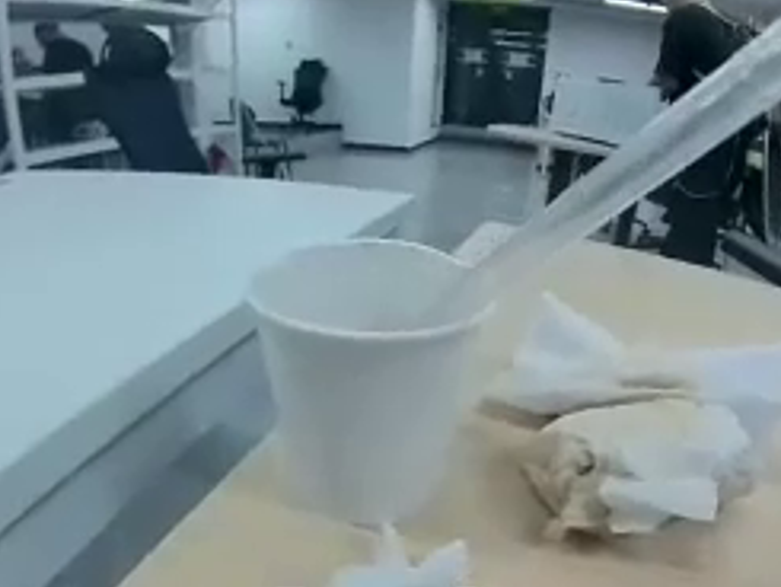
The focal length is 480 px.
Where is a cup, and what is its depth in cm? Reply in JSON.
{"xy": [371, 397], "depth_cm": 12.1}
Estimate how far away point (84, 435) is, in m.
0.185
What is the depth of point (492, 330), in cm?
26.6
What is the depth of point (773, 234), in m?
1.388
